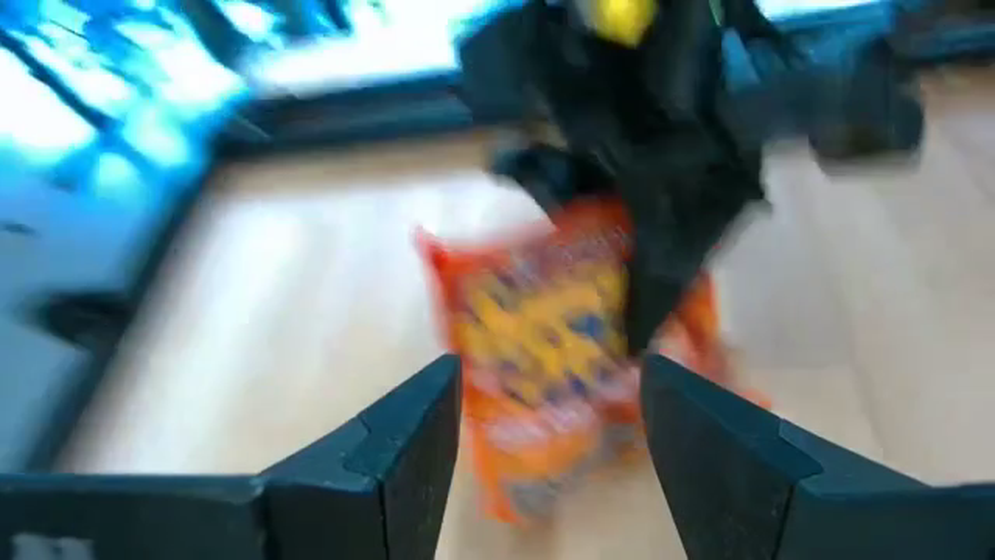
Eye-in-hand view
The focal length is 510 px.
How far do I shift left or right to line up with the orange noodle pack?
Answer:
8 mm to the right.
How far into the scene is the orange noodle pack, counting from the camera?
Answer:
Approx. 178 mm.
